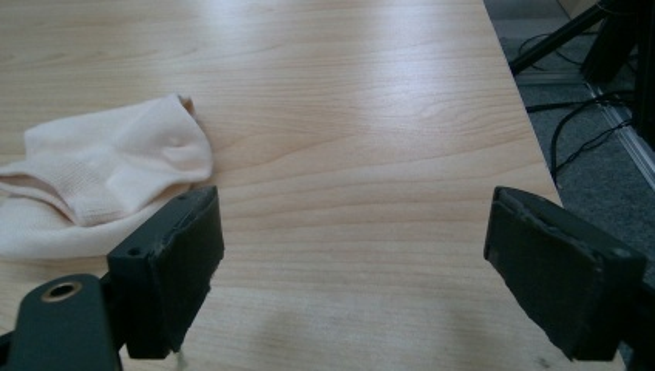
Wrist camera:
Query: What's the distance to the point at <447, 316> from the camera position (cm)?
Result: 11.3 cm
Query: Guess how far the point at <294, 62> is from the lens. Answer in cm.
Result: 22.7 cm
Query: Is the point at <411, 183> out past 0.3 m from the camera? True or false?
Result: False
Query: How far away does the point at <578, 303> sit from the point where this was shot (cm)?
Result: 6.4 cm
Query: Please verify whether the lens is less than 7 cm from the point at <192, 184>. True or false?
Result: False
